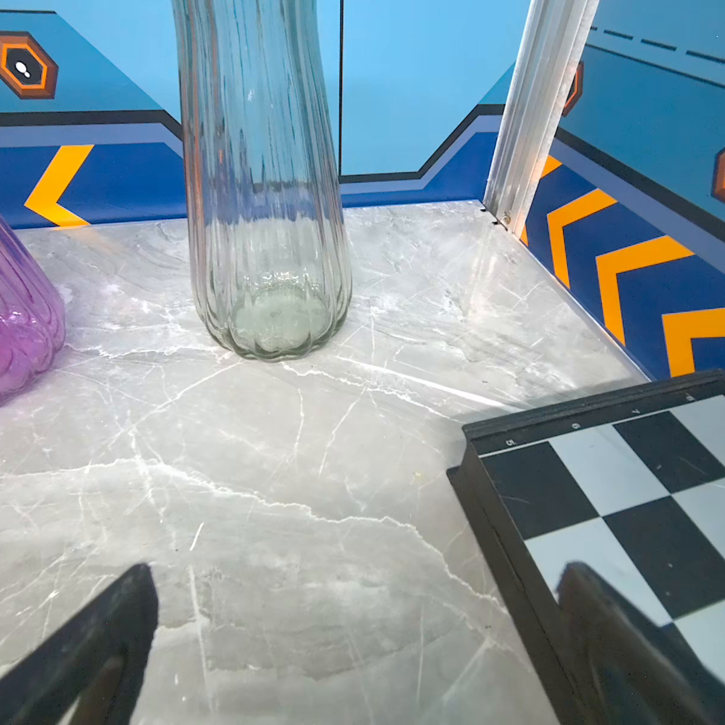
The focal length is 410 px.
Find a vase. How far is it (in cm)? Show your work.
Pixel: (268, 237)
Edges: (185, 182), (337, 172)
Apparent size = √((337 - 185)² + (182 - 172)²) = 152 px
Actual size ≈ 8.0 cm
Depth = focal length · actual size / apparent size = 410 · 8.0 / 152 = 21.6 cm
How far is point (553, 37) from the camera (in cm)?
37.7
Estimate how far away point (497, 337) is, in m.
0.29
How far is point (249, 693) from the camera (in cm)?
14.9
